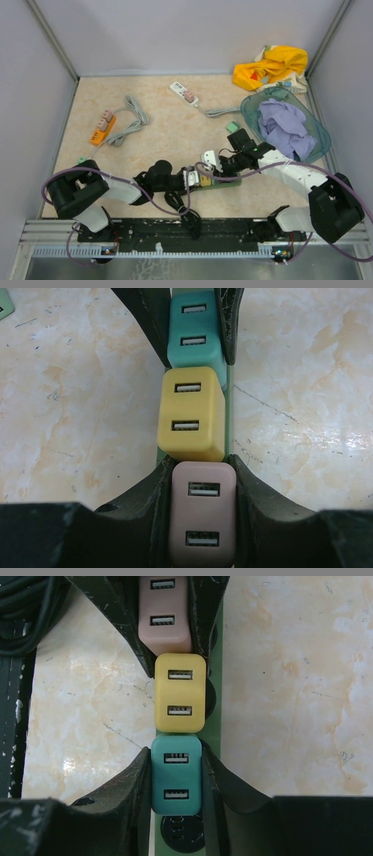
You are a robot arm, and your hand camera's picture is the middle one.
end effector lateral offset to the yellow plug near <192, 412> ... Left: 0.005 metres.
